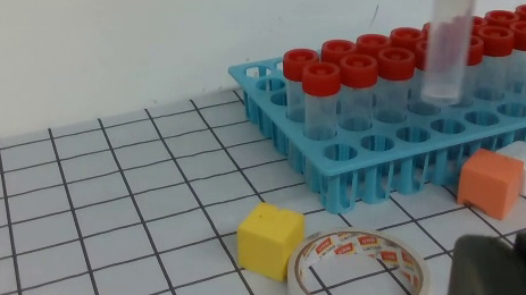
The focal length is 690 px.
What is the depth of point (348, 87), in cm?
52.9
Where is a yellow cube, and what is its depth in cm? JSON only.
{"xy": [269, 233], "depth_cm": 46.2}
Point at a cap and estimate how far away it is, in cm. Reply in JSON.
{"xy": [298, 59], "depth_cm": 55.5}
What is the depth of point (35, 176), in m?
0.593
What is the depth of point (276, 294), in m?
0.456
